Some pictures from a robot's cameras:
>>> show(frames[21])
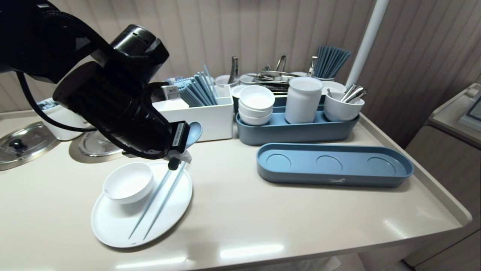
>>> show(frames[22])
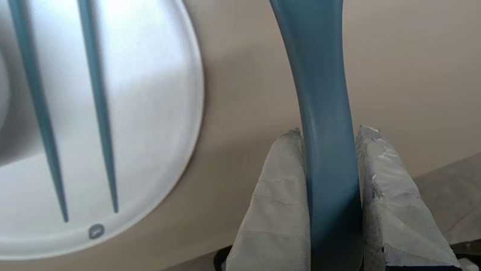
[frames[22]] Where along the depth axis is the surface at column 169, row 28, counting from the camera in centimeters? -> 30.9 centimetres
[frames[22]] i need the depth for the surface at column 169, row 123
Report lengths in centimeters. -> 32.9 centimetres
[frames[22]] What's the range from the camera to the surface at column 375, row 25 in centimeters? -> 32.5 centimetres
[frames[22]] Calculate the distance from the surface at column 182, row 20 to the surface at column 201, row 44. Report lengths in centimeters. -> 2.2 centimetres
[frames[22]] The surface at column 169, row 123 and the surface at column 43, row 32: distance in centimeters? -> 10.7 centimetres
